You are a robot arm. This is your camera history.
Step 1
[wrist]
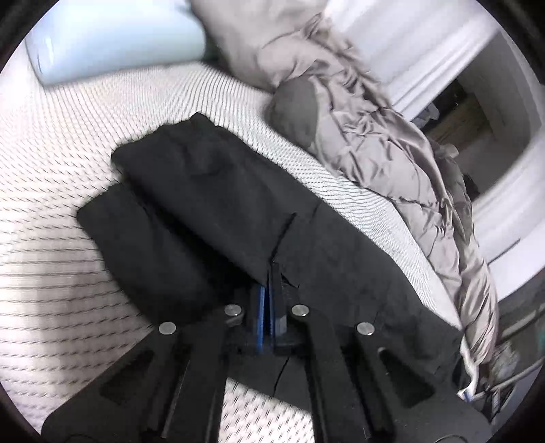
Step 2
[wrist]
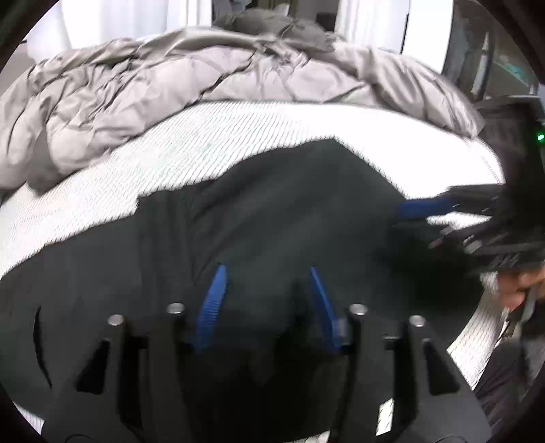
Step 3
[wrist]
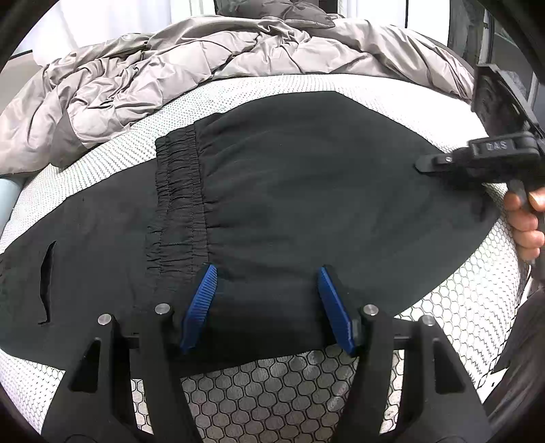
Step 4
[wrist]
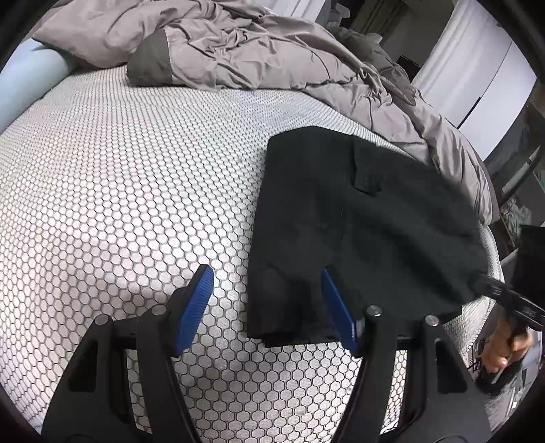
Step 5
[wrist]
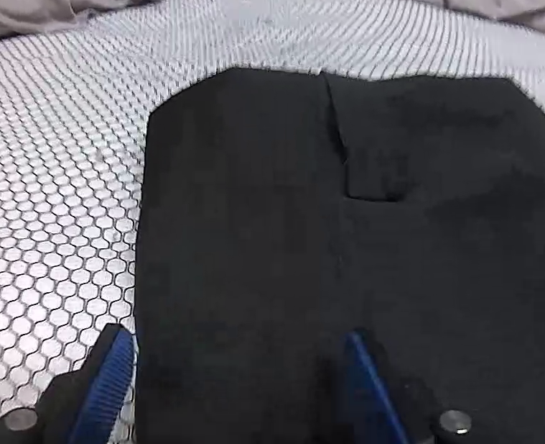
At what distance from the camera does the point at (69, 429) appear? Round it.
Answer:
7 cm
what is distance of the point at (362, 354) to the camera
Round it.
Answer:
11 cm
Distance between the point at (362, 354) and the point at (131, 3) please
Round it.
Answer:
57 cm
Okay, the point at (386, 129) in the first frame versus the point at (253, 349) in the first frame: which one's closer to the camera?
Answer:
the point at (253, 349) in the first frame
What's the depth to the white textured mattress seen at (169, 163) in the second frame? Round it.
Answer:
37 cm
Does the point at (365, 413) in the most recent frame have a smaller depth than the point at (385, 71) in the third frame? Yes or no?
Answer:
yes
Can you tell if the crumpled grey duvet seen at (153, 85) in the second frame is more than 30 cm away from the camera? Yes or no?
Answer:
yes
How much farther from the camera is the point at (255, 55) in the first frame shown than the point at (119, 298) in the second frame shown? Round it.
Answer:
24 cm
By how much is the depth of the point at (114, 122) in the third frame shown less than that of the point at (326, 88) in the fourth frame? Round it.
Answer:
25 cm
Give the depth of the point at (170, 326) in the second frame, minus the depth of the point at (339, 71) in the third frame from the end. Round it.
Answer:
-53 cm
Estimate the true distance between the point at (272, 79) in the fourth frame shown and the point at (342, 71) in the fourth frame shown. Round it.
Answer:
35 cm
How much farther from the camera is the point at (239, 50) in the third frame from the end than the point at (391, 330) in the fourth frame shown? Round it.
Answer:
48 cm
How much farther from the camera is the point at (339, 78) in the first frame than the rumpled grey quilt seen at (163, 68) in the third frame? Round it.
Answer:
7 cm
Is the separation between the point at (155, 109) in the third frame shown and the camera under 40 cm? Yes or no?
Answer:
no
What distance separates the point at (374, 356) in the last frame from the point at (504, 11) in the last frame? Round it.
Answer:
82 cm
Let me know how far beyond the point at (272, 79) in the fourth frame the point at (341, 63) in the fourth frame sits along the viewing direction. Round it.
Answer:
9 cm
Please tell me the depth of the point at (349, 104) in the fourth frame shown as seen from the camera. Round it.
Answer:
68 cm
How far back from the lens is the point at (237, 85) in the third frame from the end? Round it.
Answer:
52 cm
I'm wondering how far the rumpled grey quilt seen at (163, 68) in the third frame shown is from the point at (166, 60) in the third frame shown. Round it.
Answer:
5 cm
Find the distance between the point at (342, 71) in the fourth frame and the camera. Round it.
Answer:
65 cm
